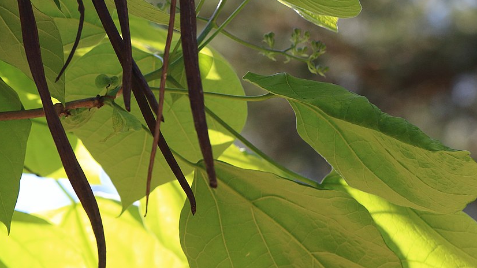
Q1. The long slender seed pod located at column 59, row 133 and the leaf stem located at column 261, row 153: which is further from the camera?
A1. The leaf stem.

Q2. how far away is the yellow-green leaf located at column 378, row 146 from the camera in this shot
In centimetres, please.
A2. 85.3 centimetres.

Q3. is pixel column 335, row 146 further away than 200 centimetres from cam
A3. No.

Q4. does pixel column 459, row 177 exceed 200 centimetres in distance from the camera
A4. No.

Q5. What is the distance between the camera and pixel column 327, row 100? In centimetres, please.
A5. 85.0 centimetres.

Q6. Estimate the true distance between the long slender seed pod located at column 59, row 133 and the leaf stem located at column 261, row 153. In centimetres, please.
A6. 38.3 centimetres.

